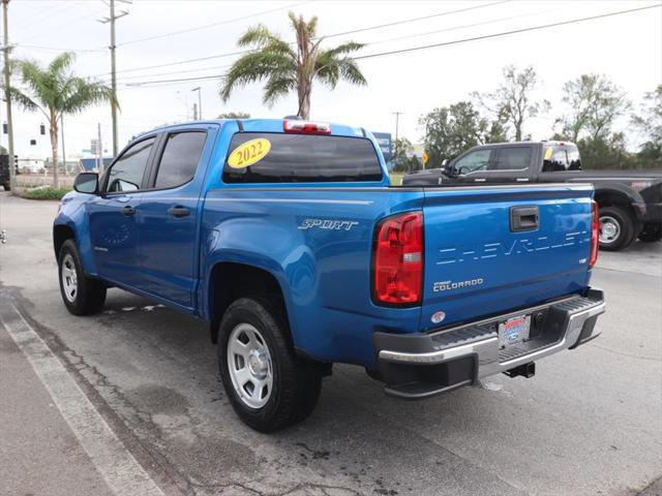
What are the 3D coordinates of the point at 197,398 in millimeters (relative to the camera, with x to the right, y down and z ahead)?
(-914, 1027, 3766)

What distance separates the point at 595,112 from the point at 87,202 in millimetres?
66382

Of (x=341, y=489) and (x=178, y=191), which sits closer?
(x=341, y=489)

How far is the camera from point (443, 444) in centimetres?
321

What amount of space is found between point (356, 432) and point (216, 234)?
149 cm

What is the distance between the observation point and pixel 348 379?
13.7 ft

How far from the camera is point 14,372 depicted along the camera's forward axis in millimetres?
4164

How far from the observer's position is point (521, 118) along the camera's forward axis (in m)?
66.9

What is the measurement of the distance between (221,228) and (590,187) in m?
2.31

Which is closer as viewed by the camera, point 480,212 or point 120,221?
point 480,212

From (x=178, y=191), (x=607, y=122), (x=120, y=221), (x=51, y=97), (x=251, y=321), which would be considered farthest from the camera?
(x=607, y=122)

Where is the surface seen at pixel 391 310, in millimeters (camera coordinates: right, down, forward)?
(276, 285, 2516)

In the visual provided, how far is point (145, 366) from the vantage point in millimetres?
4352

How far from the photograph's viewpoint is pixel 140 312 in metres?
5.93

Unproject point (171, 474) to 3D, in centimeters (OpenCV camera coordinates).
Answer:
(-82, 116, 283)

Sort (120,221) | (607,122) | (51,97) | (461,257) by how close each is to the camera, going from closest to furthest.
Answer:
(461,257) → (120,221) → (51,97) → (607,122)

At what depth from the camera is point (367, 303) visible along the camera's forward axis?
8.41 ft

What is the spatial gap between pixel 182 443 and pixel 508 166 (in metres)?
9.86

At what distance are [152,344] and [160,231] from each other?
4.32 feet

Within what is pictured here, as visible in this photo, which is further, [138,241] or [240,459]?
[138,241]

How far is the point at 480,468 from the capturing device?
295 cm

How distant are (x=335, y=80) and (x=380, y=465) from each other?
1796cm

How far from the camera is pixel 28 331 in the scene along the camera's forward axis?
5.22 m
